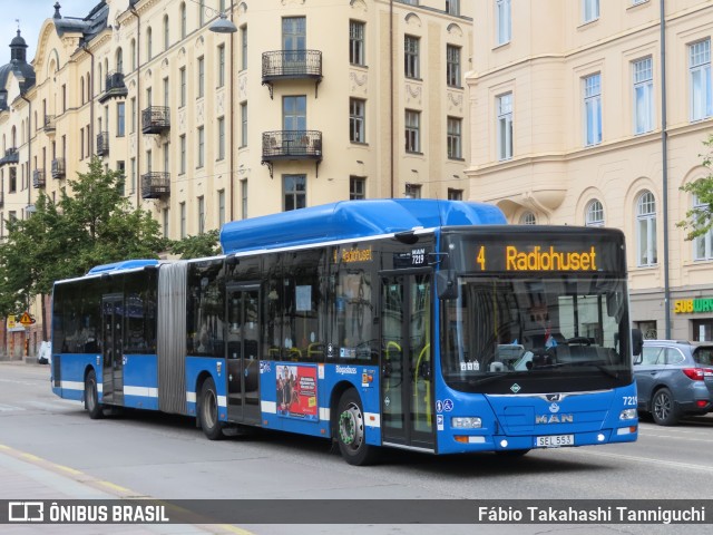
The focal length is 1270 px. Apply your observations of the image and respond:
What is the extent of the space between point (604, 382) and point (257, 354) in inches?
226

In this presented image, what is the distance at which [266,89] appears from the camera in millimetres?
50125

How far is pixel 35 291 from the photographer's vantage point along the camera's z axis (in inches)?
2393

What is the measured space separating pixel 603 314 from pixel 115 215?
45047 mm

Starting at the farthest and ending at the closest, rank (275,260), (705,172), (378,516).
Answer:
(705,172) > (275,260) > (378,516)

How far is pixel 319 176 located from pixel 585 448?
3347cm

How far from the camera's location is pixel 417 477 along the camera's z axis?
46.2 ft

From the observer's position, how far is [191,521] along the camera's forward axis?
10.9 m

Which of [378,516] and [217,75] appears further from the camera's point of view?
[217,75]

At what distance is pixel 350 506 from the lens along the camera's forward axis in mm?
11742

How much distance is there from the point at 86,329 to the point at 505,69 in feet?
57.6

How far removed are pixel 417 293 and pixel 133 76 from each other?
173ft

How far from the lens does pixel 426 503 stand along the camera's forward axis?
12.0 metres

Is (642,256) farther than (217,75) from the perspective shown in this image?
No

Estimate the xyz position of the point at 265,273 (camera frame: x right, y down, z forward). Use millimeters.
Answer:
(-1284, 87, 18016)

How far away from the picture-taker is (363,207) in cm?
1596

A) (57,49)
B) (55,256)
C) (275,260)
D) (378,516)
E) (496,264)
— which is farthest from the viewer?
(57,49)

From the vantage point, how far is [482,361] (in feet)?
44.5

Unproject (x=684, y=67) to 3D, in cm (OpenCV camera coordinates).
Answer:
(842, -513, 3269)

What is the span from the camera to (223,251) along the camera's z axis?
20.1 m

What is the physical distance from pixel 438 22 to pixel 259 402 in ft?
128

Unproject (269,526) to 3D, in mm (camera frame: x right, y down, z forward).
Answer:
(-729, 2160, 10617)

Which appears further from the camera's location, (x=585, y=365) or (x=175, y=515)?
(x=585, y=365)
